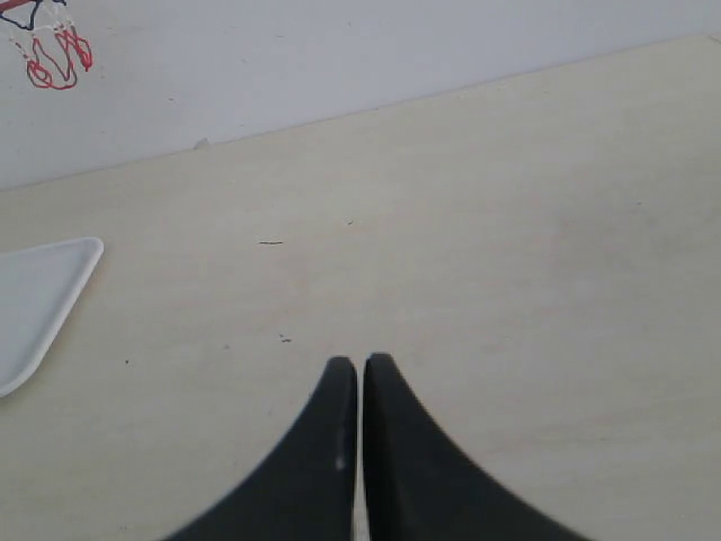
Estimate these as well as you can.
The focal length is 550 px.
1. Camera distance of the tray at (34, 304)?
464 mm
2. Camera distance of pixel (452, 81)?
646 mm
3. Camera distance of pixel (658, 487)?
244 mm
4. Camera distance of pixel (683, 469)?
248 mm
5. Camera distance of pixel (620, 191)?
419 mm
